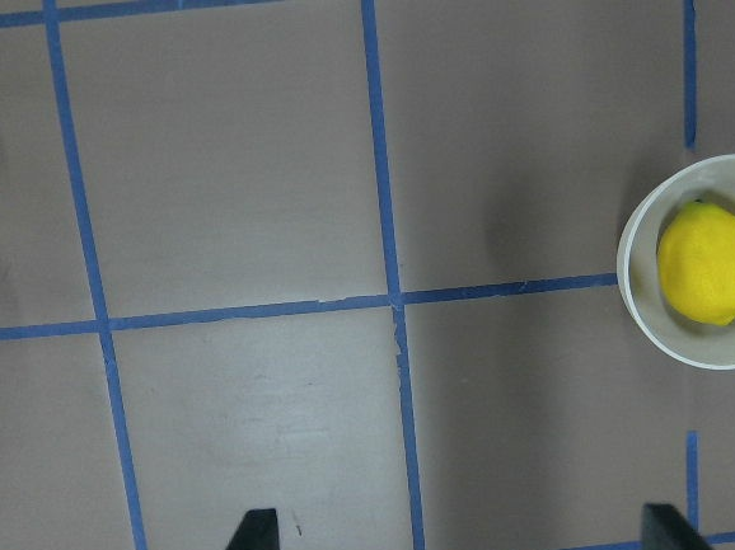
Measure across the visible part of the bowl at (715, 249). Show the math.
Actual size ≈ 14.9 cm
Endpoints: (715, 156), (715, 368)
Size in pixels = 368 − 156 = 212 px
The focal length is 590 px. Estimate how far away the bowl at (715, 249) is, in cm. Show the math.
Depth = focal length × actual size ÷ size in pixels = 590 × 14.9 ÷ 212 = 41.5 cm
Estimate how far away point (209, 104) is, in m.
0.454
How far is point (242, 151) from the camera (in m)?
0.460
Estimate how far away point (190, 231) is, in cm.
46.9
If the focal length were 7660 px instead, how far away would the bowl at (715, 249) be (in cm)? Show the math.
Depth = focal length × actual size ÷ size in pixels = 7660 × 14.9 ÷ 212 = 538.4 cm
